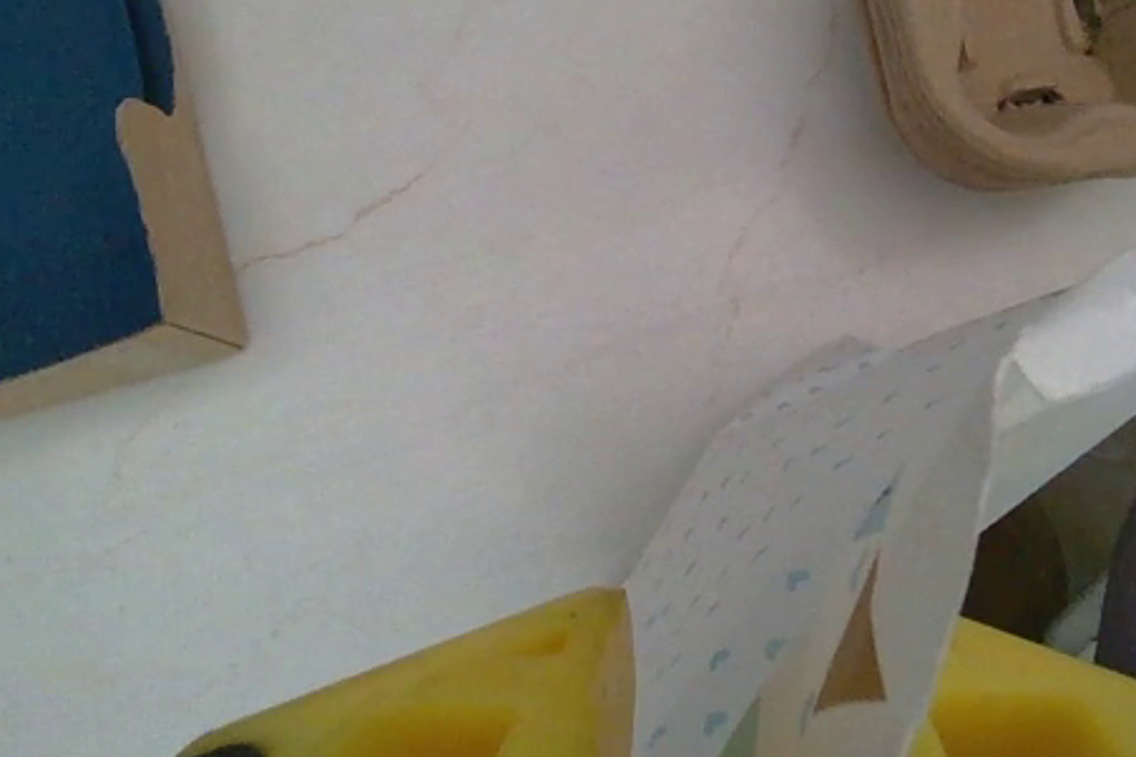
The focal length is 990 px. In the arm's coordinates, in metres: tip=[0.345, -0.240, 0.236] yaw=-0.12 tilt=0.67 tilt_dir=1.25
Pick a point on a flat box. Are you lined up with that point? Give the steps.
Flat box: pixel (28, 96)
Going straight down, the gripper lands at: (611, 530)
Offset right in the image ≈ -0.177 m
Offset up in the image ≈ 0.130 m
Image right, in the arm's axes = (cos(yaw), sin(yaw)) = (cos(-0.12), sin(-0.12)) = (0.993, -0.120)
Image up, in the arm's axes = (-sin(yaw), cos(yaw)) = (0.120, 0.993)
Move = offset right × image right + offset up × image up = -0.177 × (0.993, -0.120) + 0.130 × (0.120, 0.993) = (-0.160, 0.150) m
Goal = tip + move = (0.345, -0.240) + (-0.160, 0.150) = (0.185, -0.090) m
Distance to move = √((-0.160)² + 0.150²) = 0.219 m
Lined up (within 0.02 m)? 0.219 ≥ 0.02, so no
